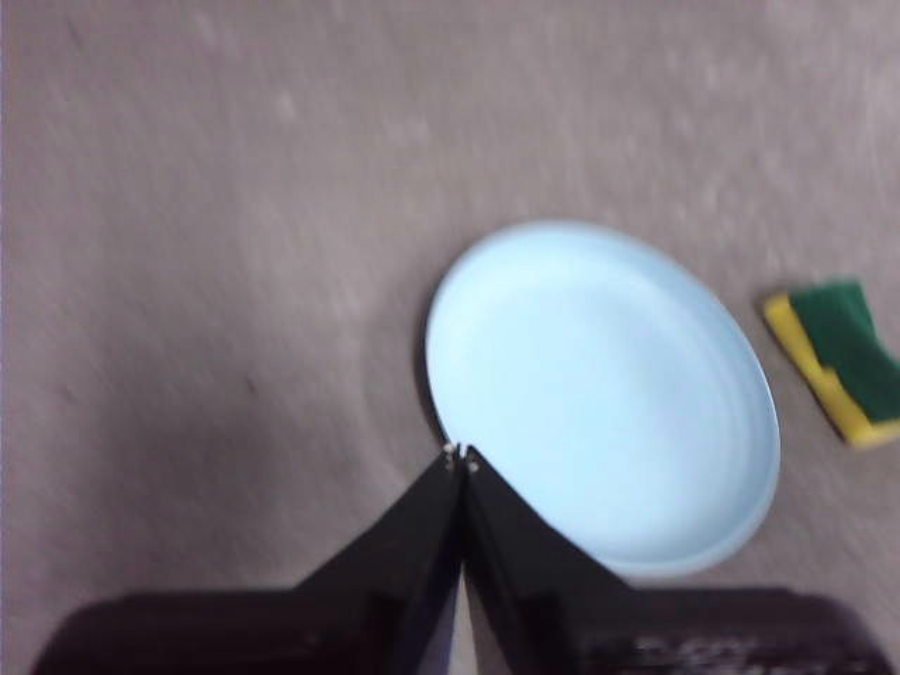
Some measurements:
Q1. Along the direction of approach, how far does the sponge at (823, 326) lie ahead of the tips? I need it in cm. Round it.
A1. 25 cm

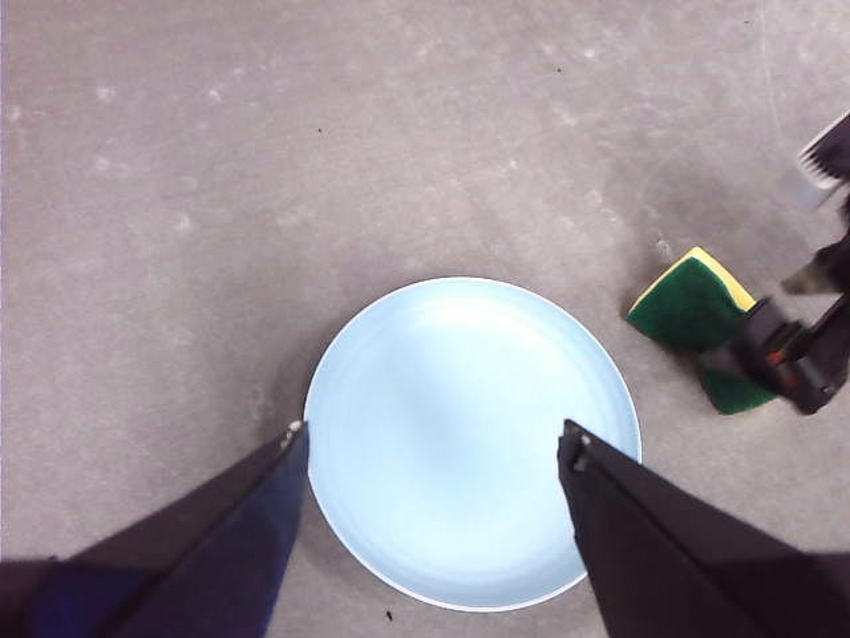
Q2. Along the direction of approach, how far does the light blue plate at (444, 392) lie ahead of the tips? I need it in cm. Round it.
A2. 23 cm

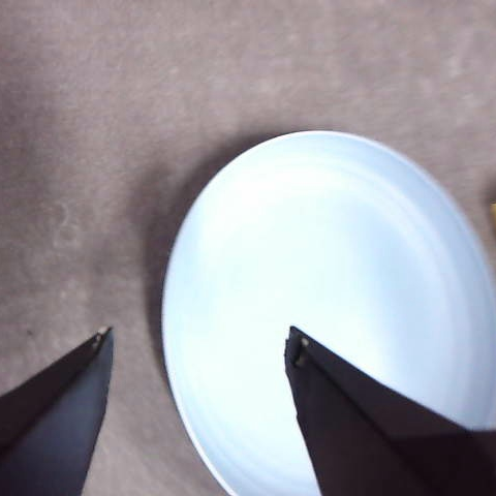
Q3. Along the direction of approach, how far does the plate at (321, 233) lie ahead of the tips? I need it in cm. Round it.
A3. 14 cm

